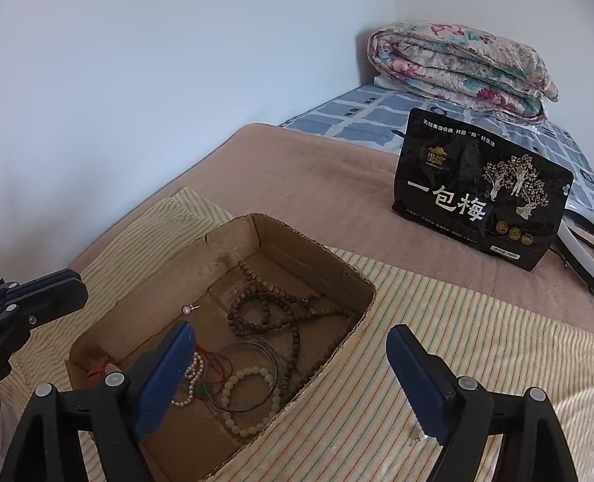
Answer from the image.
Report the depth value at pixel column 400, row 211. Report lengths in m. 0.377 m
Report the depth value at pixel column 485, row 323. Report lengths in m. 0.242 m
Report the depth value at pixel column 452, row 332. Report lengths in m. 0.242 m
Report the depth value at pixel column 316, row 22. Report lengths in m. 0.640 m
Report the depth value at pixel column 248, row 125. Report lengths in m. 0.609 m
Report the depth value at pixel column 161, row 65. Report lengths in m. 0.377 m
